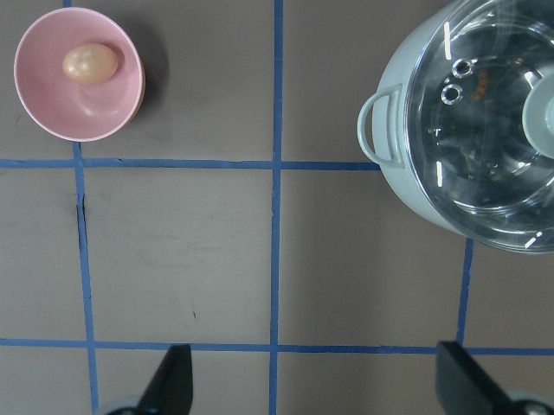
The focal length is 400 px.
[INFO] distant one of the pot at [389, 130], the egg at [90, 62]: the egg
